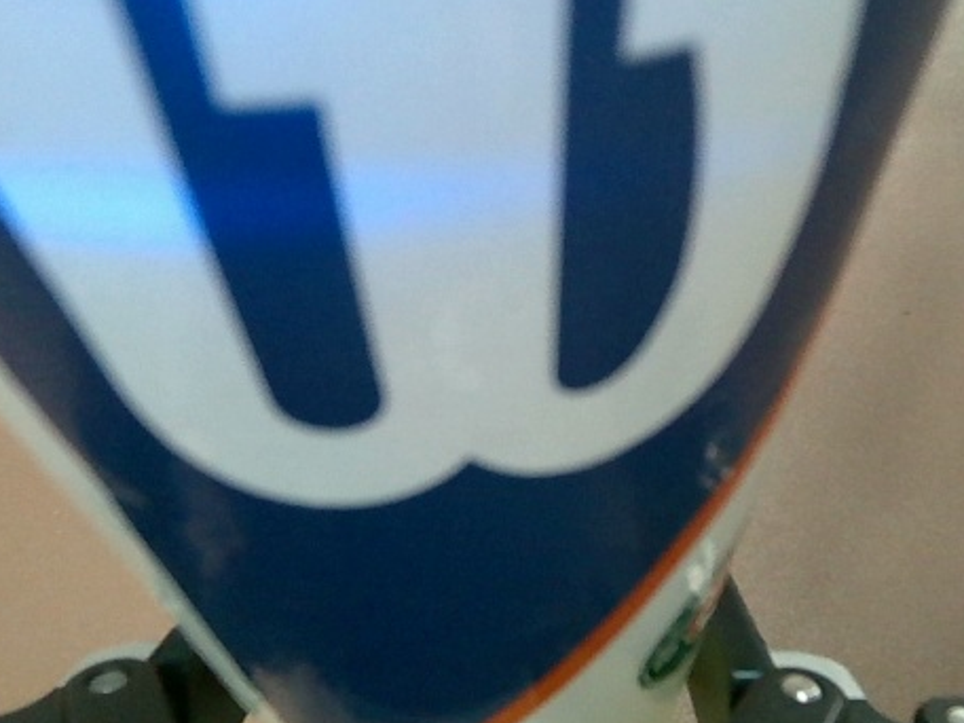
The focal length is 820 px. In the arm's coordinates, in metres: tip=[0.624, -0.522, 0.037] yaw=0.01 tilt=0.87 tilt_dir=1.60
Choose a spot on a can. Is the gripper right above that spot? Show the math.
Can: at (423, 280)
Spot straight below the gripper: (493, 682)
Gap right in the picture ≈ 0.007 m (measured parallel to the ground, though from here the point appears left of the landing spot)
Gap up in the picture ≈ -0.026 m (measured parallel to the ground, though from here the point appears above the landing spot)
Picture right, in the arm's axes = (cos(yaw), sin(yaw)) = (cos(0.01), sin(0.01)) = (1.000, 0.010)
Picture up, in the arm's axes = (-sin(yaw), cos(yaw)) = (-0.010, 1.000)
Move = gap right × picture right + gap up × picture up = 0.007 × (1.000, 0.010) + (-0.026) × (-0.010, 1.000) = (0.007, -0.026) m
Goal = tip + move = (0.624, -0.522) + (0.007, -0.026) = (0.631, -0.548) m
Length of the move = √(0.007² + (-0.026)²) = 0.027 m
Lined up (within 0.02 m)? 0.027 ≥ 0.02, so no
